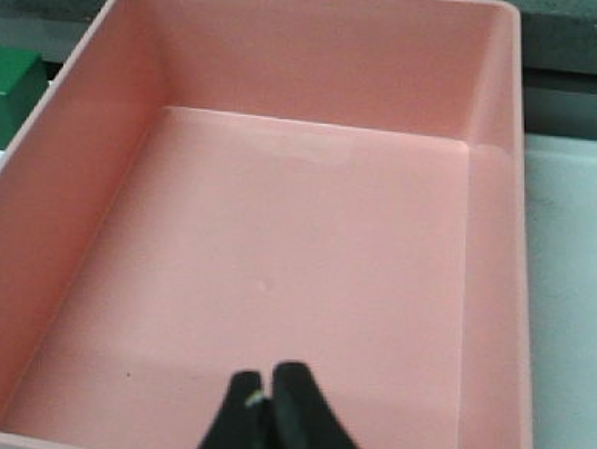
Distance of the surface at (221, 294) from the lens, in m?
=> 0.423 meters.
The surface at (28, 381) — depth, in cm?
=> 38.0 centimeters.
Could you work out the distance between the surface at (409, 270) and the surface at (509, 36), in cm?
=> 14.6 centimeters.
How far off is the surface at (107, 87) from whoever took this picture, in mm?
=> 447 millimeters.
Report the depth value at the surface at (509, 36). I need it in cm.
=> 44.4 centimeters.
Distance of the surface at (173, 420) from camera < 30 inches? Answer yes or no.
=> Yes.
